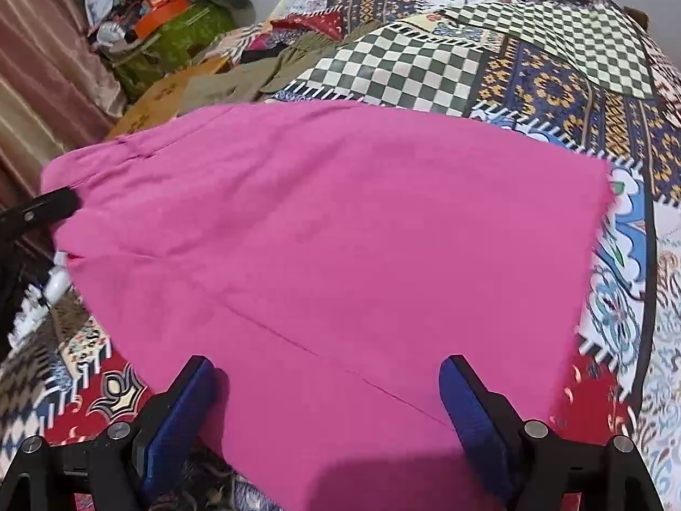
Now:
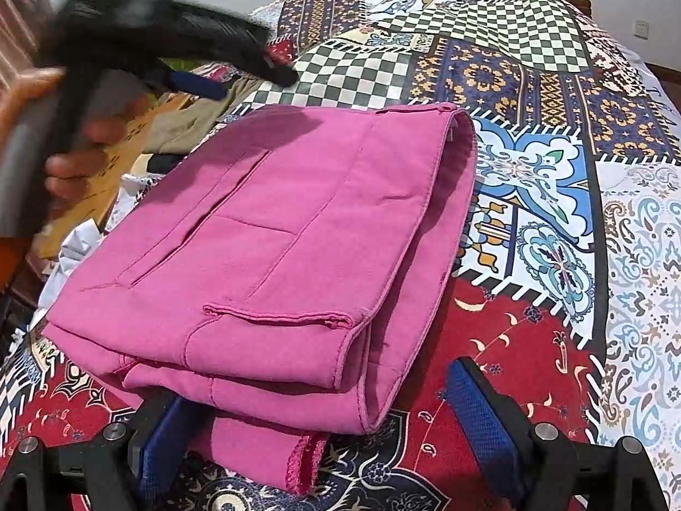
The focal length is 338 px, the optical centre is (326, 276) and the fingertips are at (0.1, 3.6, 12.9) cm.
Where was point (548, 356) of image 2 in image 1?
[602, 411]
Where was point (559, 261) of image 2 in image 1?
[618, 311]
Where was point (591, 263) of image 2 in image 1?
[640, 313]
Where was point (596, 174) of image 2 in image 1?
[653, 216]
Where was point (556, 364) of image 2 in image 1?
[607, 420]
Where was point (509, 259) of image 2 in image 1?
[578, 307]
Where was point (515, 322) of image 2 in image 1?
[579, 377]
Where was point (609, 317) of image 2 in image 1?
[648, 371]
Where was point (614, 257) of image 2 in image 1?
[662, 312]
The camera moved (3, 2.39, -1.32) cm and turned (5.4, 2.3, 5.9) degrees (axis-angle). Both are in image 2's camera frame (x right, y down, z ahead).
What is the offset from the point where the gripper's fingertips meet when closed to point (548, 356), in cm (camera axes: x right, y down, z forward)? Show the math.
Same point in image 1: (602, 411)
Lens distortion: too large to triangulate
Estimated depth: about 11.4 cm
Right of the camera: about 9.1 cm
Down from the camera: about 3.3 cm
From the fingertips = (right, down, depth) - fingertips = (9.1, 3.3, 11.4) - (0.1, 3.6, 12.9) = (9.0, -0.3, -1.5) cm
Between the fingers? no
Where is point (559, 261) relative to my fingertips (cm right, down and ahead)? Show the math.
Same point in image 1: (618, 311)
Lens distortion: too large to triangulate
Estimated depth: about 15.3 cm
Right of the camera: about 12.8 cm
Down from the camera: about -0.8 cm
From the fingertips = (right, down, depth) - fingertips = (12.8, -0.8, 15.3) - (0.1, 3.6, 12.9) = (12.7, -4.4, 2.4) cm
Between the fingers? no
